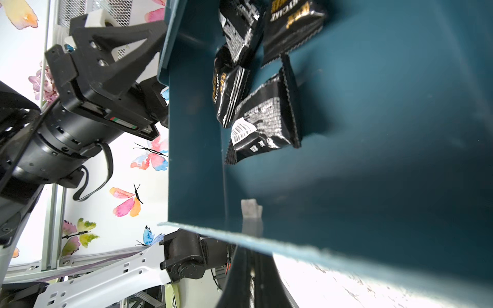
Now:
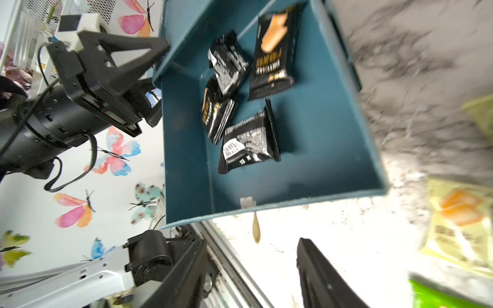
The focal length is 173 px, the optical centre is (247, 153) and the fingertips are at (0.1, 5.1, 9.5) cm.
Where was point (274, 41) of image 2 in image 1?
out of view
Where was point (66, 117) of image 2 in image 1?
[76, 127]
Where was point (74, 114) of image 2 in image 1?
[82, 124]
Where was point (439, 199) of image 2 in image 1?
out of view
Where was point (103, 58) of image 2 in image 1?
[95, 57]
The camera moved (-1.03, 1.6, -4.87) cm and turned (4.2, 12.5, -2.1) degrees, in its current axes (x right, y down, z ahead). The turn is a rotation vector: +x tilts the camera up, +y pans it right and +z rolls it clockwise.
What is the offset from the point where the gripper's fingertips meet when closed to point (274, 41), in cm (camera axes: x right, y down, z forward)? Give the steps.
Same point in image 1: out of view, so can't triangulate
Estimated depth ≈ 15.6 cm
Right of the camera ≈ 2.4 cm
Down from the camera ≈ -9.4 cm
From the fingertips = (right, down, depth) − fingertips = (2.4, -9.4, 15.6) − (0.1, 5.1, 9.5) = (2.3, -14.5, 6.1) cm
Between the fingers? no
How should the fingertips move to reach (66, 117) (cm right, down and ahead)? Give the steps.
Same point in image 1: (76, 127)
Lens distortion: small
With the camera's turn undone = (76, 127) rotated by (-4.2, -12.5, 2.1) degrees = (-17, 125)
Shift in x = -17 − 66 = -83 px
Pixels from centre = -17 − 247 = -264 px
Depth = (focal length × move right − pixels from centre × move ahead) / shift = (173 × (-1.03) − (-264) × (-4.87)) / (-83) = (-178.19 − 1285.68) / (-83) = -1463.87 / (-83) = 17.6 cm
Right of the camera ≈ -18.5 cm
Down from the camera ≈ -3.4 cm
From the fingertips = (right, down, depth) − fingertips = (-18.5, -3.4, 17.6) − (0.1, 5.1, 9.5) = (-18.6, -8.5, 8.1) cm
Between the fingers? no
